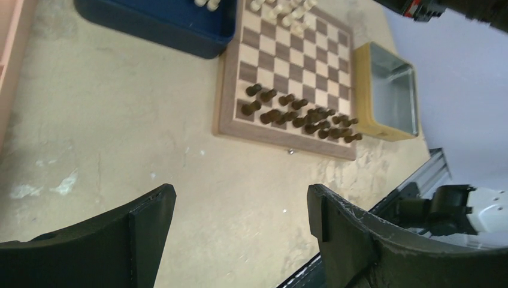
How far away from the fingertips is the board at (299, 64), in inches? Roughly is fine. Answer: It's 14in.
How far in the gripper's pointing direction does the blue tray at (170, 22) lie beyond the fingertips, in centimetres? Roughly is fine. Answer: The blue tray at (170, 22): 23cm.
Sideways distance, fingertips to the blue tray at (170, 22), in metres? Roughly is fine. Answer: Something like 0.09m left.
